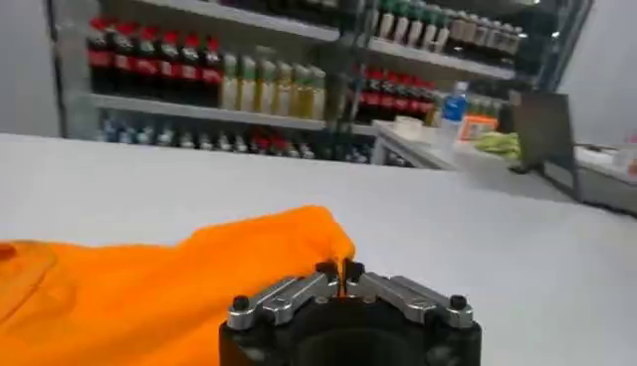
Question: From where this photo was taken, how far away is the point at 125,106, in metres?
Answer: It's roughly 1.137 metres from the lens.

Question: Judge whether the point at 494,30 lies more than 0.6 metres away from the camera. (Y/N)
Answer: Y

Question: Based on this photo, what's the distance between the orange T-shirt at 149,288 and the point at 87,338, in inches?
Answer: Approximately 2.1 inches.

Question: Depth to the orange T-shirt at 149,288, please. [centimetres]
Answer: The orange T-shirt at 149,288 sits about 25.8 centimetres away.

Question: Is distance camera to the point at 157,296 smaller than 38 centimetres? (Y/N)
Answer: Y

